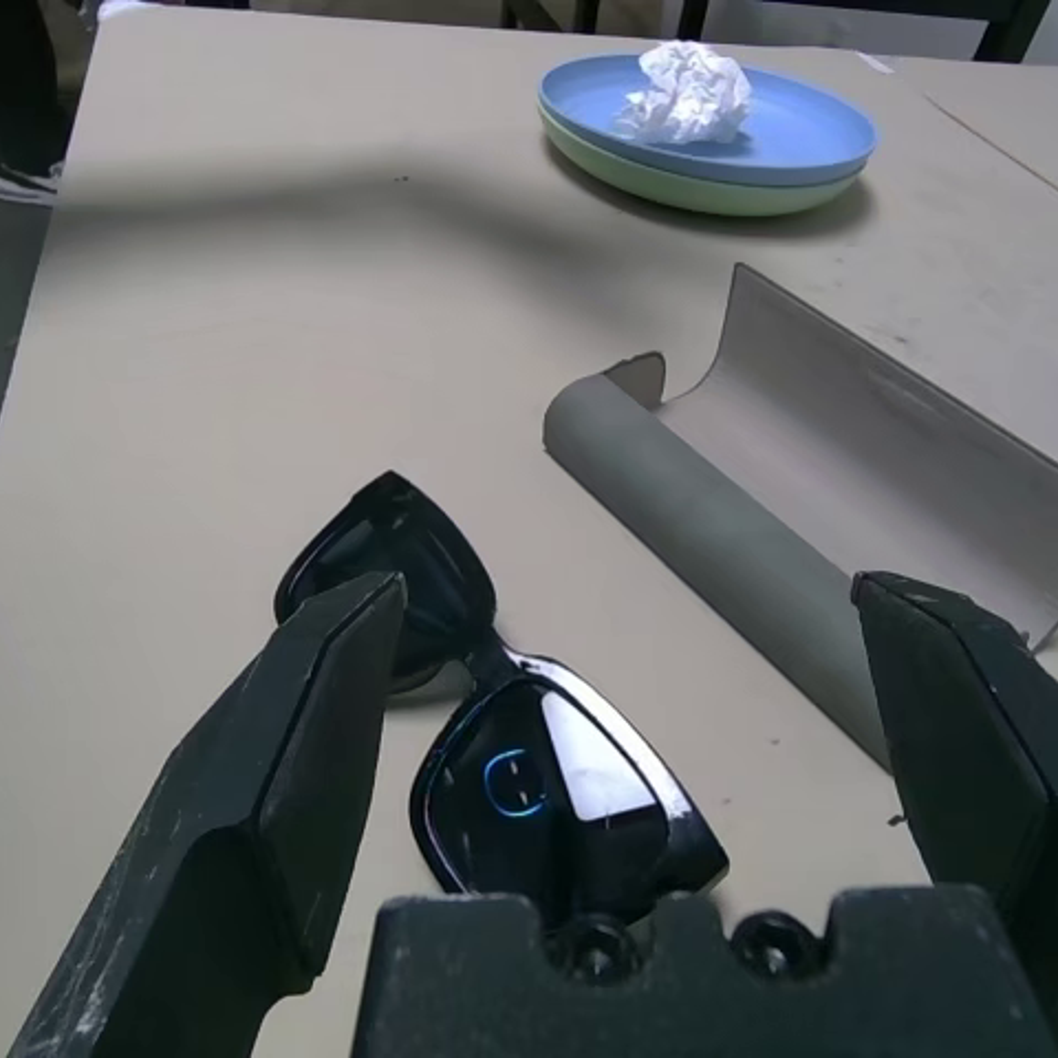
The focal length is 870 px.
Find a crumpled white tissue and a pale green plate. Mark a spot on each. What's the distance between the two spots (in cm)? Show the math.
Crumpled white tissue: at (688, 87), depth ≈ 45.7 cm
Pale green plate: at (717, 190), depth ≈ 42.5 cm
Offset in the image plane ≈ 6.8 cm
Depth offset = 45.7 − 42.5 = 3.2 cm
Straight-line distance = √(offset in the image plane² + depth offset²) = √(6.8² + 3.2²) = 7.5 cm
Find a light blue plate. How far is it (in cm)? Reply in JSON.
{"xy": [783, 106], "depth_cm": 53.5}
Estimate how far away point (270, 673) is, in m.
0.092
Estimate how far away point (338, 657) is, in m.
0.097
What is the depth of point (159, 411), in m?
0.277
